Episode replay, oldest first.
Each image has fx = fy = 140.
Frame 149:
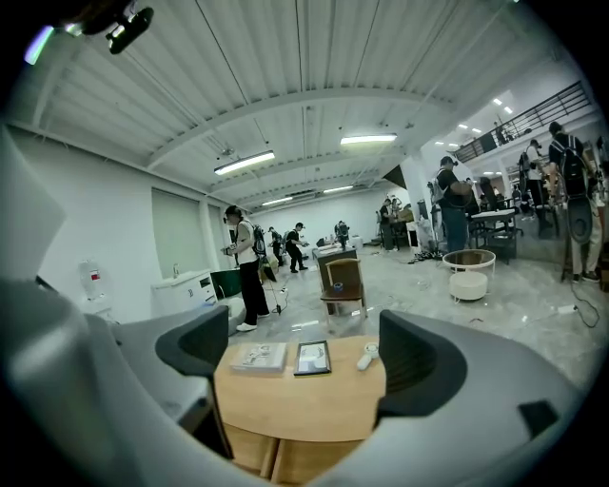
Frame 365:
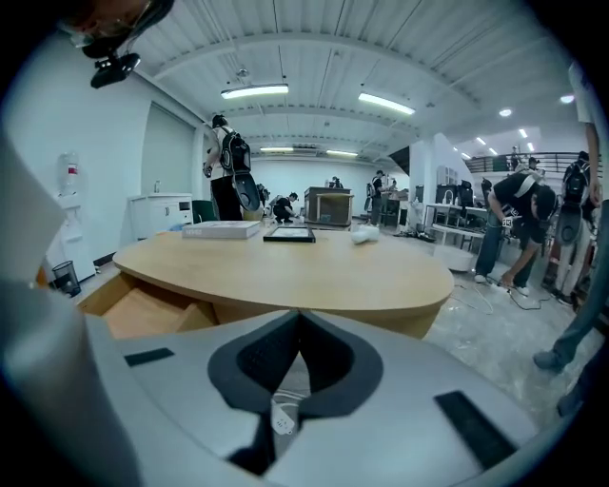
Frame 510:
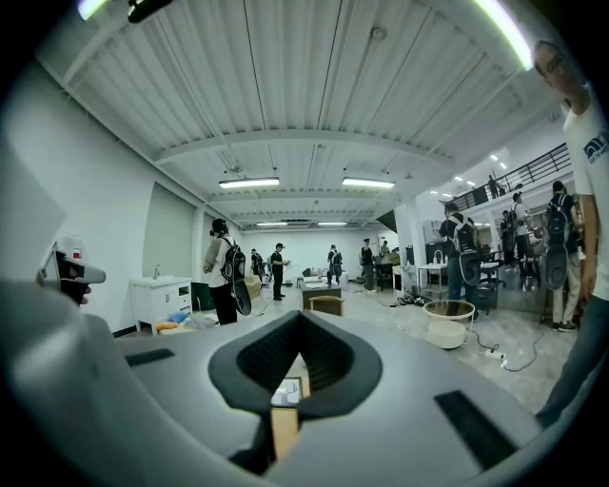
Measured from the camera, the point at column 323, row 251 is 514 centimeters away.
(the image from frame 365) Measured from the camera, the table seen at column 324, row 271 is 25 centimeters away.
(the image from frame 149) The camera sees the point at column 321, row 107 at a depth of 174 centimeters.
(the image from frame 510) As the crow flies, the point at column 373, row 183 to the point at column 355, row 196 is 103 centimeters.
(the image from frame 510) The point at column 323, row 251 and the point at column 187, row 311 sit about 428 centimeters from each other.
